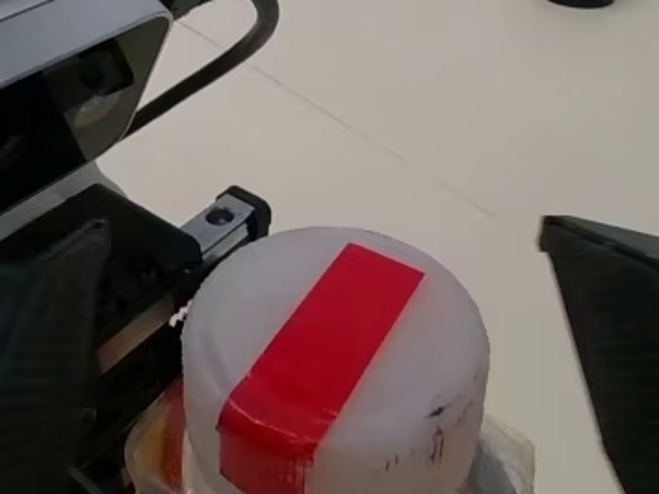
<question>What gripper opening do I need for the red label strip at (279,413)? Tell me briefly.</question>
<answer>1.3 cm, roughly.</answer>
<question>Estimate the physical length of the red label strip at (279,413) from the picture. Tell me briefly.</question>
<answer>Probably 3.8 cm.</answer>
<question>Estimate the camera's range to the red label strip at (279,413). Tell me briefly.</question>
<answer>Maybe 9.1 cm.</answer>
